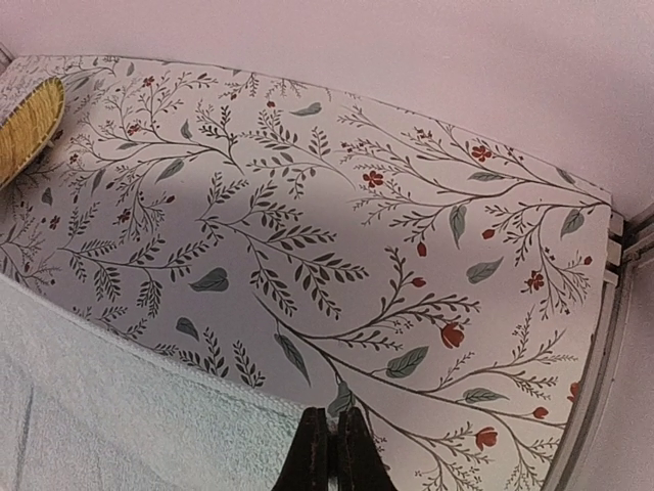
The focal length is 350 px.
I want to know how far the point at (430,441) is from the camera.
19.0 cm.
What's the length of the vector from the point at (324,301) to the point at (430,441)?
11.7 cm.
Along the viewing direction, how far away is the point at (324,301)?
23.2 cm.
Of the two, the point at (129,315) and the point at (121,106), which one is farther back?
The point at (121,106).
